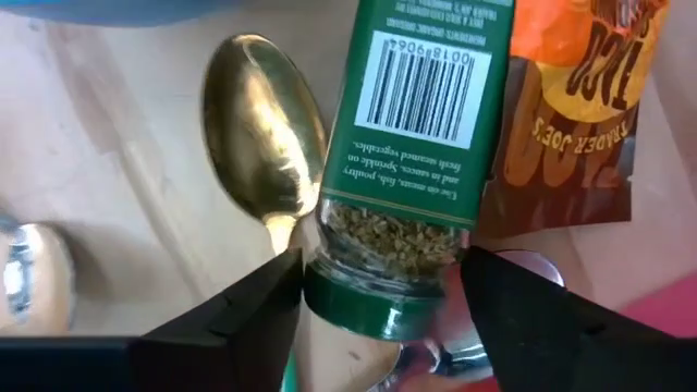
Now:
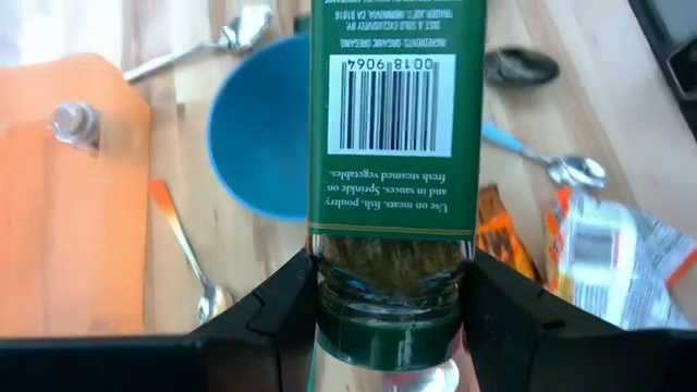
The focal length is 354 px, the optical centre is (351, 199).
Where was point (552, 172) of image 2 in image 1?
out of view
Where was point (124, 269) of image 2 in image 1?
out of view
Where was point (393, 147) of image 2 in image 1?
moved
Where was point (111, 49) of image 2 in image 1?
out of view
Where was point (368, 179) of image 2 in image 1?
moved
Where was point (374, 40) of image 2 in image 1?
moved
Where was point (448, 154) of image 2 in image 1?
moved
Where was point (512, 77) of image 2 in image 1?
out of view
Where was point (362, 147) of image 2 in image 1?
moved
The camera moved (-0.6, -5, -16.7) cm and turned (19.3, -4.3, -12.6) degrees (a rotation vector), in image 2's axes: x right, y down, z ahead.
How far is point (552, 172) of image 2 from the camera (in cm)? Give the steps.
In image 1: out of view, so can't triangulate
Depth by eye ~ 29.7 cm
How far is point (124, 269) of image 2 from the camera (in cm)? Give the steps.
In image 1: out of view, so can't triangulate
Depth by eye ~ 29.4 cm
